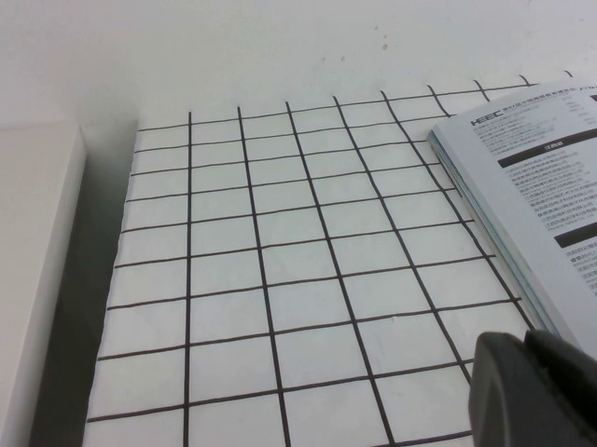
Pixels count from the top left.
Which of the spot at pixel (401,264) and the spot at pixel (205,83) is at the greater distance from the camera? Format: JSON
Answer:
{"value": "spot at pixel (205,83)"}
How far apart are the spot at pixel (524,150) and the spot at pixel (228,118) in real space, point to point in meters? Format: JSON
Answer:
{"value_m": 0.275}
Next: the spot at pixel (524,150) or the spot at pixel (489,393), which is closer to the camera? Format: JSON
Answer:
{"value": "spot at pixel (489,393)"}
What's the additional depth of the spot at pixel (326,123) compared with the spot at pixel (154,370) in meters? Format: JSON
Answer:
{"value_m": 0.224}
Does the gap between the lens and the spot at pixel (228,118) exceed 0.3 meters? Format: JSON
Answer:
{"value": true}
